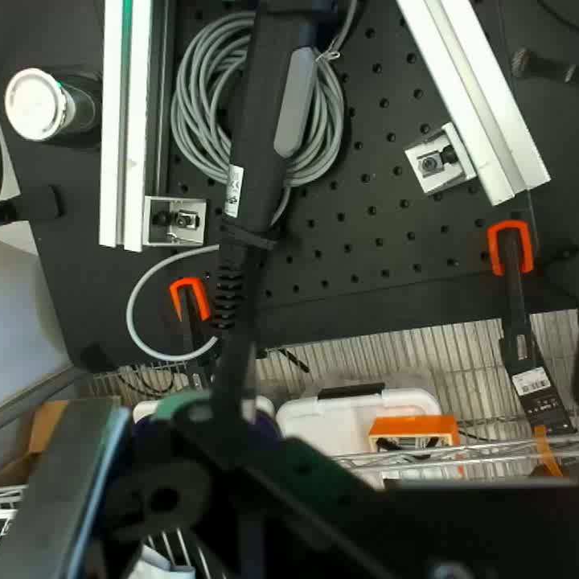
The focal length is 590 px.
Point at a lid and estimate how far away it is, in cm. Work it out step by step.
Pixel: (34, 95)
Opposite edges: (35, 68), (35, 140)
Apparent size = 140 - 68 = 72 px
Real size: about 5.4 cm
Depth = focal length * real size / apparent size = 590 * 5.4 / 72 = 44.2 cm
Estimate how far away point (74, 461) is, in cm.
9.4
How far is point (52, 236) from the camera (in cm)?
57.6
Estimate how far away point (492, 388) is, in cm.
117.3
